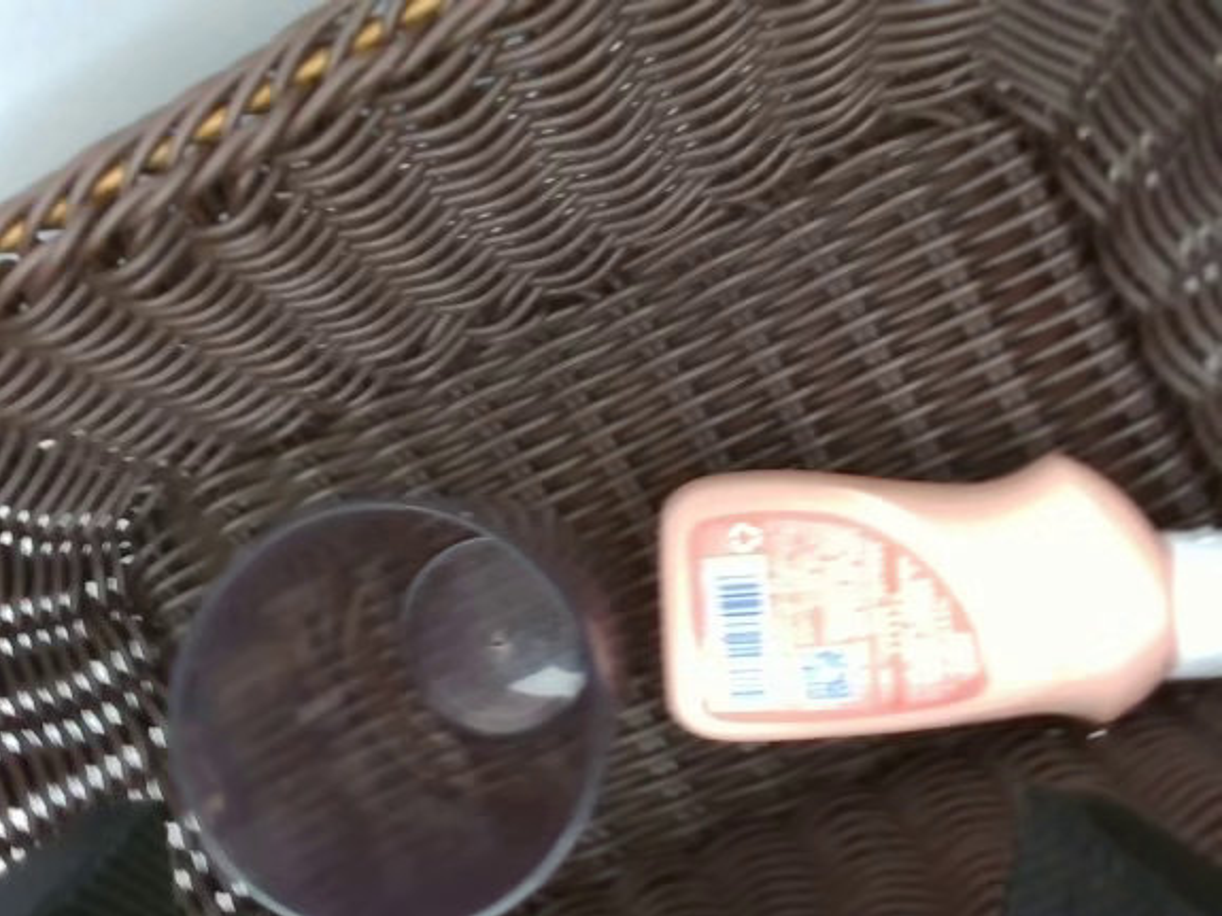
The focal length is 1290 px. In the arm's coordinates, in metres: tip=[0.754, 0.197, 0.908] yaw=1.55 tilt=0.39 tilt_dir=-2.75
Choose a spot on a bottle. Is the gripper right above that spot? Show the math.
Bottle: at (836, 606)
Spot straight below the gripper: (677, 638)
Offset right in the picture ≈ 0.031 m
Offset up in the picture ≈ 0.007 m
Picture right, in the arm's axes = (cos(yaw), sin(yaw)) = (cos(1.55), sin(1.55)) = (0.021, 1.000)
Picture up, in the arm's axes = (-sin(yaw), cos(yaw)) = (-1.000, 0.021)
Move = offset right × picture right + offset up × picture up = 0.031 × (0.021, 1.000) + 0.007 × (-1.000, 0.021) = (-0.006, 0.031) m
Target = tip + move = (0.754, 0.197) + (-0.006, 0.031) = (0.748, 0.228) m
Length of the move = √((-0.006)² + 0.031²) = 0.032 m
Lined up (within 0.02 m)? 0.032 ≥ 0.02, so no
